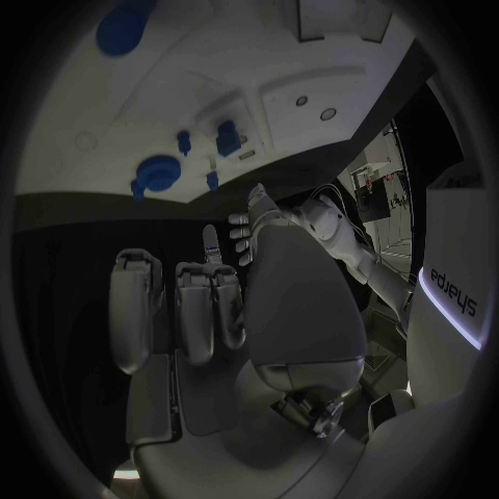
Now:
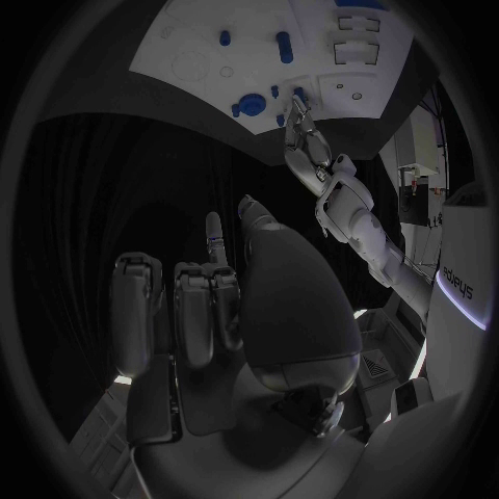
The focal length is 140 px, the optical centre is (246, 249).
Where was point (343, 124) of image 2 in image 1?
[302, 158]
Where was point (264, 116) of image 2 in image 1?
[185, 182]
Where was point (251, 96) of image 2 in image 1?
[150, 161]
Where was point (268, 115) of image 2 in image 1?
[192, 178]
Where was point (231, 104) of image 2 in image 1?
[128, 182]
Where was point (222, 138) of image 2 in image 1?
[148, 216]
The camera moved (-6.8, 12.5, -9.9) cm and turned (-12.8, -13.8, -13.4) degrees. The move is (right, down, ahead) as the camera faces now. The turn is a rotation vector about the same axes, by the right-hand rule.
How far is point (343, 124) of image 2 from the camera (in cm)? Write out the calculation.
Same point in image 1: (302, 158)
Lens distortion: too large to triangulate
Depth by eye: about 28.7 cm
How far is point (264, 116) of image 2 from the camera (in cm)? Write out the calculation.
Same point in image 1: (185, 182)
Lens distortion: too large to triangulate
Depth by eye: about 31.4 cm
